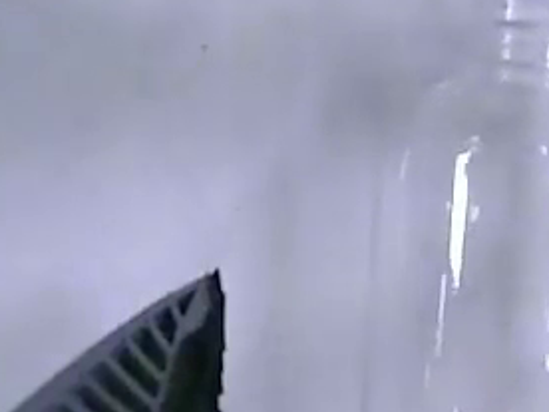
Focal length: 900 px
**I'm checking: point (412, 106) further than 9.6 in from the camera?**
nope

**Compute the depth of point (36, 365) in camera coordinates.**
Looks like 6.8 in.

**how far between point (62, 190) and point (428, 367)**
Roughly 3.0 in.

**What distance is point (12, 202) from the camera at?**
Roughly 6.4 in.

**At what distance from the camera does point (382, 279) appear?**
Close to 6.6 in.

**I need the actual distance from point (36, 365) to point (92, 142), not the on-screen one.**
approx 1.8 in

